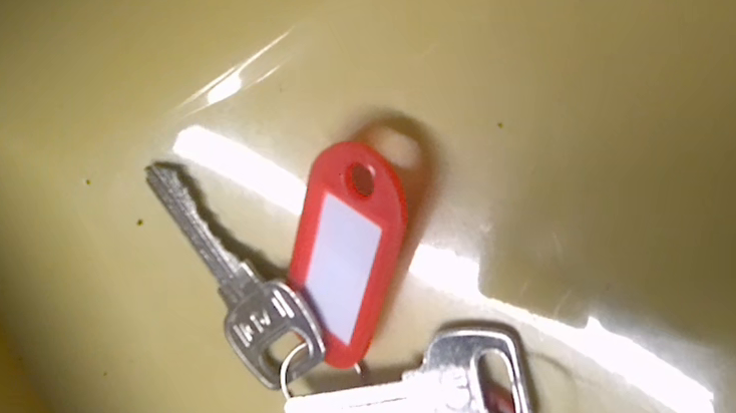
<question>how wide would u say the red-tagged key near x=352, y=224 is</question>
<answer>2.1 centimeters</answer>
